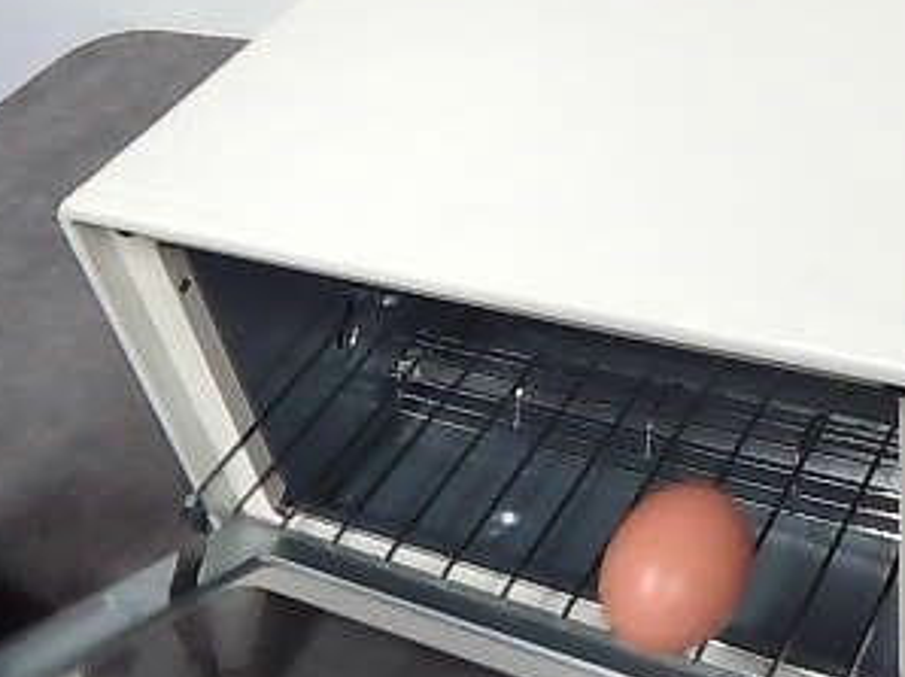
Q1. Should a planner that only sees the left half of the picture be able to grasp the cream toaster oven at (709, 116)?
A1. no

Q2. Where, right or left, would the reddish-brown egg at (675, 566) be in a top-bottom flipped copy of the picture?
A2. right

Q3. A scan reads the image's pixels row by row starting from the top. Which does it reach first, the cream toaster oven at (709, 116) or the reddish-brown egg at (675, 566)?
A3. the cream toaster oven

